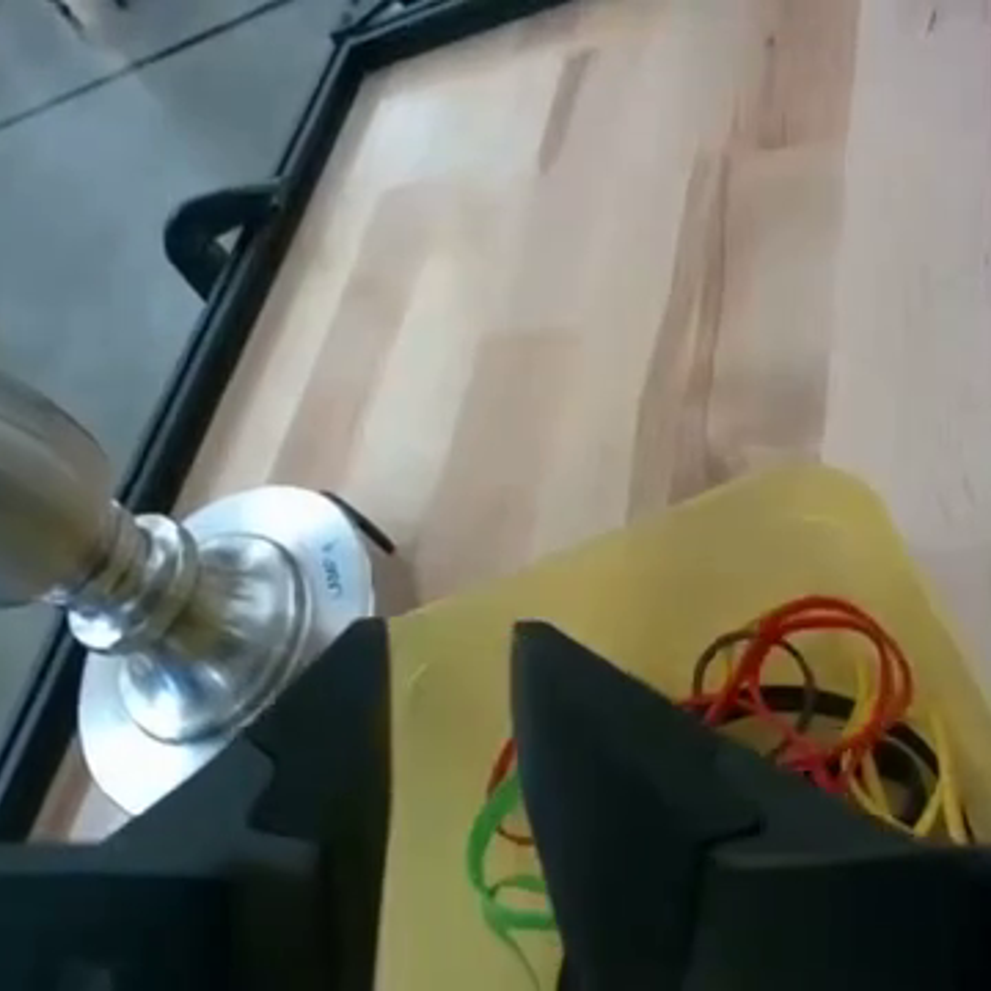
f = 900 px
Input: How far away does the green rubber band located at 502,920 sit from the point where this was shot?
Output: 22.0 centimetres
